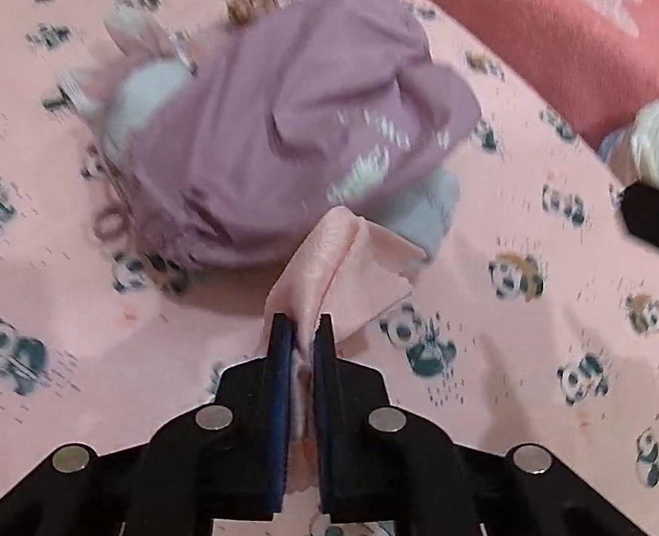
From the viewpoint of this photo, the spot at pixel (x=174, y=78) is 193 mm away.
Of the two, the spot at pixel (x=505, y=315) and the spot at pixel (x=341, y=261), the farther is the spot at pixel (x=505, y=315).
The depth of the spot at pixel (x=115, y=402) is 162 mm.
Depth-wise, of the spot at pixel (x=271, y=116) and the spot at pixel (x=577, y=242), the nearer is the spot at pixel (x=271, y=116).
